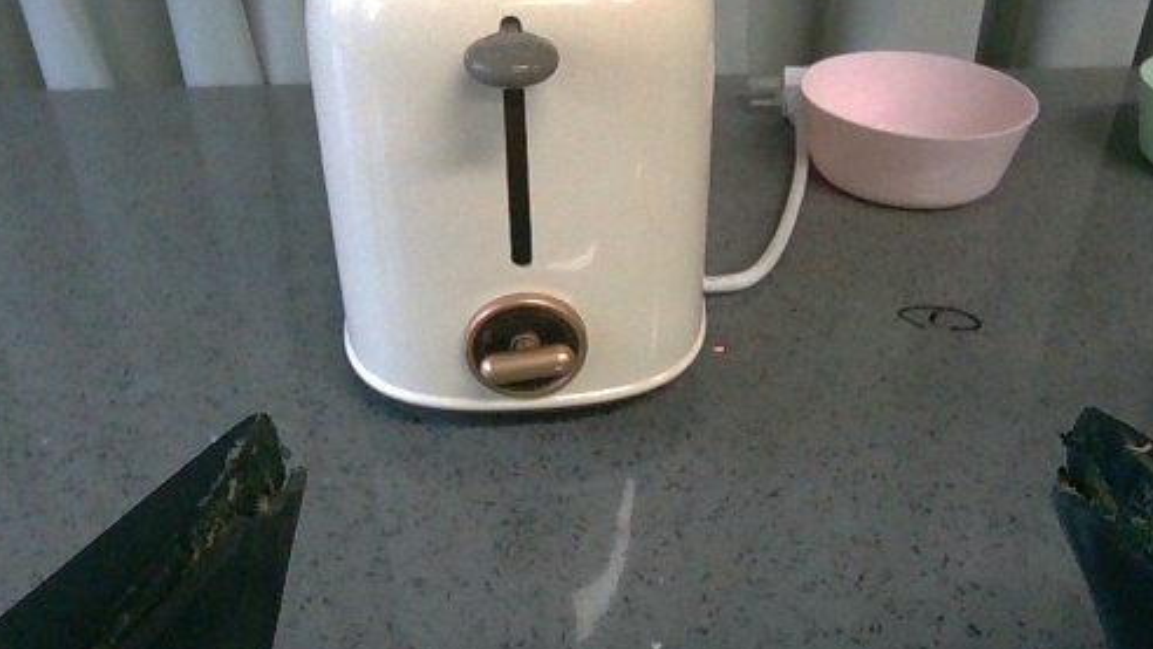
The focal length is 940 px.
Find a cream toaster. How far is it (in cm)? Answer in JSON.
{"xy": [512, 73], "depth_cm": 22.9}
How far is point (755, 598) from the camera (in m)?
0.263
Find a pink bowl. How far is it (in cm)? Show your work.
Pixel: (938, 151)
Edges: (807, 130), (1027, 130)
Span in the image = 1027 − 807 = 220 px
Actual span ≈ 10.2 cm
Depth = focal length × actual span / span in the image = 940 × 10.2 / 220 = 43.6 cm
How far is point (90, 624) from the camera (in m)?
0.068
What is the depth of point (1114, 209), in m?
0.464
